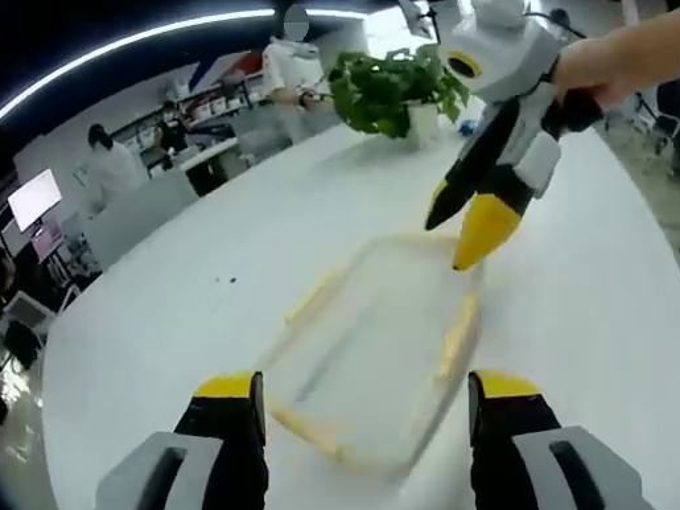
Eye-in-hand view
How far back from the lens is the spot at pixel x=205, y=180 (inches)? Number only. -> 133.8
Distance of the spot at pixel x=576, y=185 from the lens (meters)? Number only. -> 0.340
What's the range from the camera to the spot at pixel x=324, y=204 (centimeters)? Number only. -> 52.3
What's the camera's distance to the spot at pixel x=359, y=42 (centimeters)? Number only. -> 434.4
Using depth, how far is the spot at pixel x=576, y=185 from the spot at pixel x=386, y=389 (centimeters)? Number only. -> 45.1
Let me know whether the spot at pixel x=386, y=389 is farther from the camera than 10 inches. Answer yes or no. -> no
